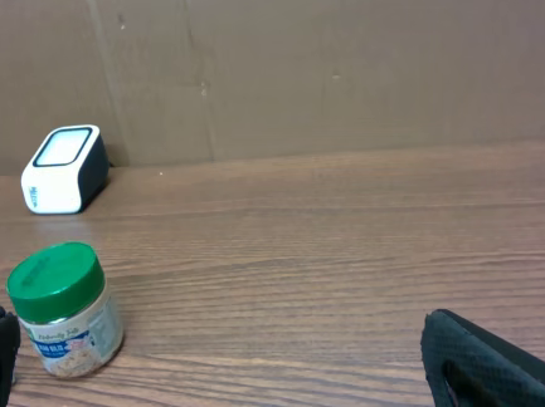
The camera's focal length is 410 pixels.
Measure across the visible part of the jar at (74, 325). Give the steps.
Actual size ≈ 10.0 cm
Opposite edges: (41, 250), (94, 368)
Apparent size = √((94 − 41)² + (368 − 250)²) = 129 px
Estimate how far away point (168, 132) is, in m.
0.66
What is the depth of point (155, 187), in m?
0.60
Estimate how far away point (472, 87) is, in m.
0.54
